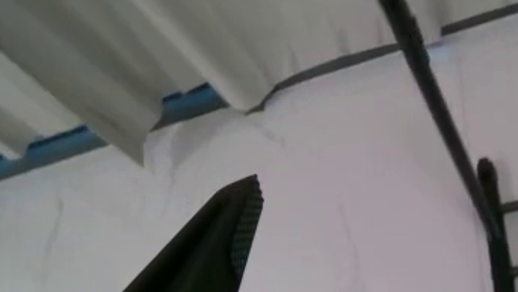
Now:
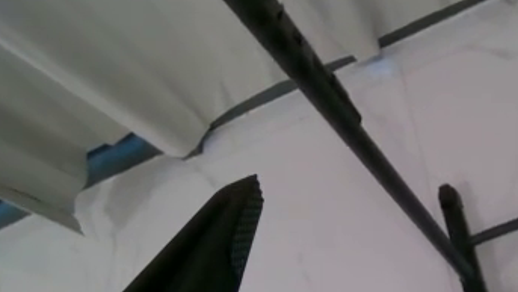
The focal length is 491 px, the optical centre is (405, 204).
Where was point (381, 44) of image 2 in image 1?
[443, 32]
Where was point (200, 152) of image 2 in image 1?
[261, 109]
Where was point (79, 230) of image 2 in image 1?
[142, 166]
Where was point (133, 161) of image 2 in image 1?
[201, 110]
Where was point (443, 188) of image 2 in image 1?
[482, 161]
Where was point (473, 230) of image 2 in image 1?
[504, 200]
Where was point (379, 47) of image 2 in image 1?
[441, 35]
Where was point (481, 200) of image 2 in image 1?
[515, 175]
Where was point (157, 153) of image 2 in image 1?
[224, 105]
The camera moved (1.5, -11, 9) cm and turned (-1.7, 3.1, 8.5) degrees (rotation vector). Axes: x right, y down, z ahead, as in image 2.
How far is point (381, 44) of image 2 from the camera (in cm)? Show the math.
Match in image 1: (443, 32)
Lens distortion: small
Corrected for the turn = (443, 32) rotated by (1.7, -3.1, -8.5) degrees = (390, 14)
Shift in y = 14 - 44 = -30 px
Pixels from centre = 14 - 204 = -190 px
Depth = (focal length * move down - pixels from centre * move ahead) / shift = (491 * (-11) - (-190) * 9) / (-30) = (-5401 - (-1710)) / (-30) = -3691 / (-30) = 123.0 cm
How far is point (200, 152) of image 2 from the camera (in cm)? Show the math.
Match in image 1: (261, 109)
Lens distortion: small
Corrected for the turn = (261, 109) rotated by (1.7, -3.1, -8.5) degrees = (217, 117)
Shift in y = 117 - 152 = -35 px
Pixels from centre = 117 - 204 = -87 px
Depth = (focal length * move down - pixels from centre * move ahead) / shift = (491 * (-11) - (-87) * 9) / (-35) = (-5401 - (-783)) / (-35) = -4618 / (-35) = 131.9 cm
